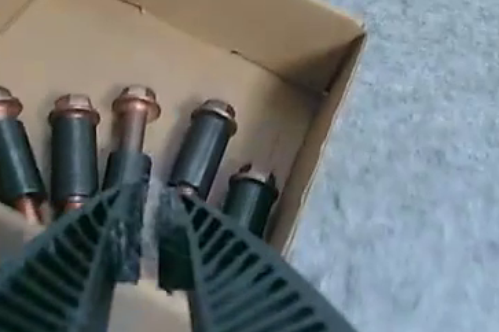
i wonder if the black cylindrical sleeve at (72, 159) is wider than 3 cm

no

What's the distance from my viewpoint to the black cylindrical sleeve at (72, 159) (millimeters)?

237 mm

